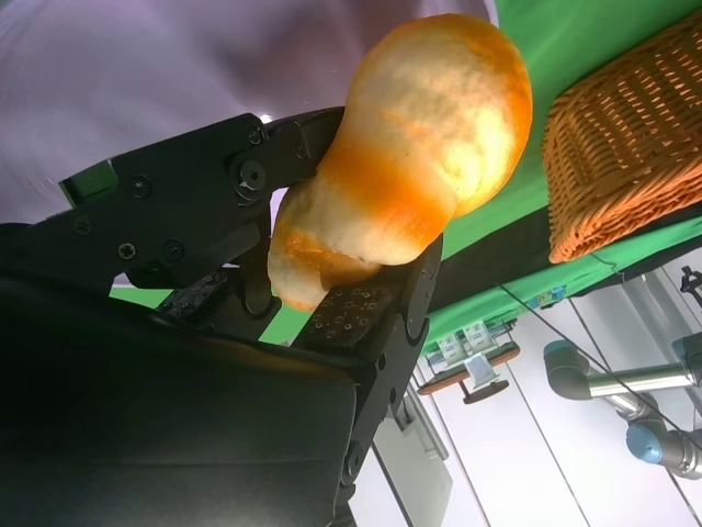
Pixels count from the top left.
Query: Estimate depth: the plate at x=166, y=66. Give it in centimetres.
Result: Close to 12.9 centimetres.
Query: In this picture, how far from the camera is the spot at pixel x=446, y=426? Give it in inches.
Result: I'd say 73.7 inches.
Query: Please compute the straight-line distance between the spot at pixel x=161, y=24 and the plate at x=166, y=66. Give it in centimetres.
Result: I'd say 1.5 centimetres.
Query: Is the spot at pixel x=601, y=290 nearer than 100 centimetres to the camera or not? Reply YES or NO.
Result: NO
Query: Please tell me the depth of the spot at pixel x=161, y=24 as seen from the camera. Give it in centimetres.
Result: The camera is 11.6 centimetres from the spot at pixel x=161, y=24.
